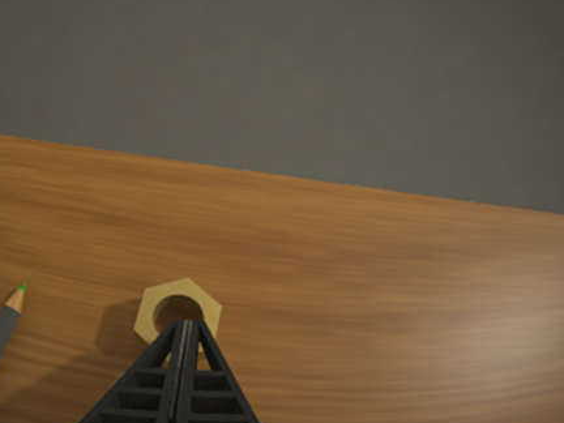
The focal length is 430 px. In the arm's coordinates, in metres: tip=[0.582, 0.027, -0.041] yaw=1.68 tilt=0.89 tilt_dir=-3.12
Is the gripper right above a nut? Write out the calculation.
Nut: pixel (170, 300)
Where the gripper would land if it went straight down: (185, 350)
Offset right in the image ≈ -0.006 m
Offset up in the image ≈ 0.015 m
Image right, in the arm's axes = (cos(yaw), sin(yaw)) = (cos(1.68), sin(1.68)) = (-0.109, 0.994)
Image up, in the arm's axes = (-sin(yaw), cos(yaw)) = (-0.994, -0.109)
Move = offset right · image right + offset up · image up = -0.006 · (-0.109, 0.994) + 0.015 · (-0.994, -0.109) = (-0.014, -0.008) m
Goal = tip + move = (0.582, 0.027) + (-0.014, -0.008) = (0.568, 0.019) m
Length of the move = √((-0.014)² + (-0.008)²) = 0.016 m
Lined up (within 0.02 m)? 0.016 < 0.02, so yes
